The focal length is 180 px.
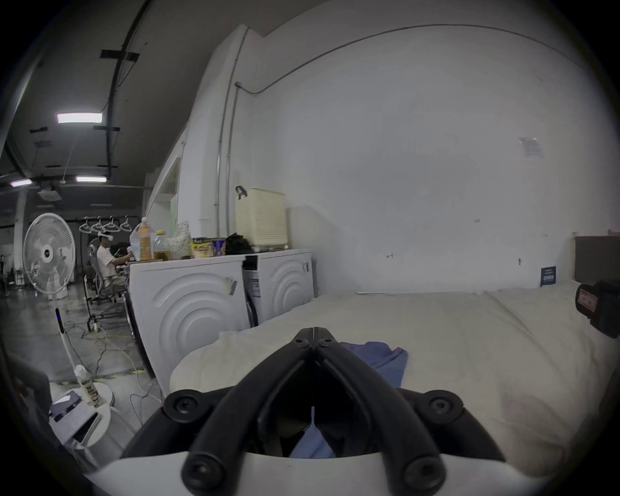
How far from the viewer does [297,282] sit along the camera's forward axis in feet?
4.196

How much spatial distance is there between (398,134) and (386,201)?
54.5cm

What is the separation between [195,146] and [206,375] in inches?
90.62

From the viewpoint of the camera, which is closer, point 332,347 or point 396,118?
point 332,347

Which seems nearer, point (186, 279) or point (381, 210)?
point (186, 279)

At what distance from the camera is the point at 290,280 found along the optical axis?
1216mm

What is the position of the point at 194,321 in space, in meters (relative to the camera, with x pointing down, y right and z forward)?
(0.317, -0.499, 0.656)

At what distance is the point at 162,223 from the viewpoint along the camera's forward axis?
3.603 metres

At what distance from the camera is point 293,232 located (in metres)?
1.734

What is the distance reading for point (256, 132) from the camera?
202.5cm

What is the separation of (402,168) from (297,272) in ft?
3.514

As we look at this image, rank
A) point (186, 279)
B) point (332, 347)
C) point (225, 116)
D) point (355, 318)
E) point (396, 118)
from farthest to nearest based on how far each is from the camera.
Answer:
point (225, 116), point (396, 118), point (355, 318), point (186, 279), point (332, 347)

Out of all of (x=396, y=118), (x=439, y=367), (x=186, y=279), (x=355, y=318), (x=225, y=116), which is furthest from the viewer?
(x=225, y=116)

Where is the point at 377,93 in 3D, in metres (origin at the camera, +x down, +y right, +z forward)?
(-1.345, 0.586, 1.154)

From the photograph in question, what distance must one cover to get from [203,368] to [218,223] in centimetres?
152.8

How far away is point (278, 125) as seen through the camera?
180.4 cm

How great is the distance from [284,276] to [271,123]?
1.865 m

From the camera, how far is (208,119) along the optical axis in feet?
5.089

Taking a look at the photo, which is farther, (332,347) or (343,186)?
(343,186)

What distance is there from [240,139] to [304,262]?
1.755m

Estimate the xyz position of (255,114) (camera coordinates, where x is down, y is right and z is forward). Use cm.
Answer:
(-186.1, -75.3, 204.8)

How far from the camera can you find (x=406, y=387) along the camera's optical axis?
12.49 inches

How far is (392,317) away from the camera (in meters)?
0.745
